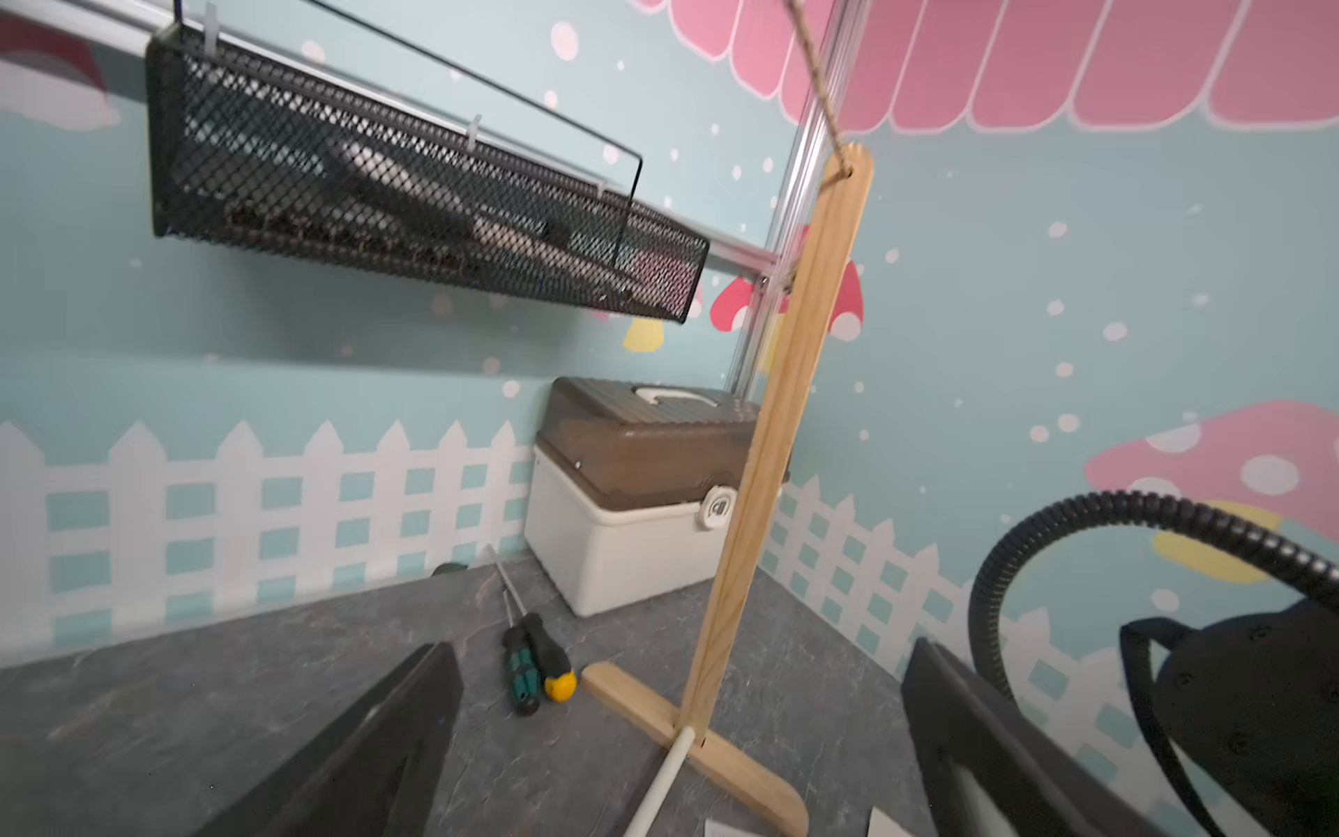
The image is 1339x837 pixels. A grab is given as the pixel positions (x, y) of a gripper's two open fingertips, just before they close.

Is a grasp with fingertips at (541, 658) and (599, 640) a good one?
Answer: No

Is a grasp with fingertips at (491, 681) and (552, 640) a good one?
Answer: Yes

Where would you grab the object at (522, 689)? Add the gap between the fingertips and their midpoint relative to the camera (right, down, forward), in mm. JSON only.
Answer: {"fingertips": [[482, 670], [574, 655]], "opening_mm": 87, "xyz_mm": [-140, 231, 450]}

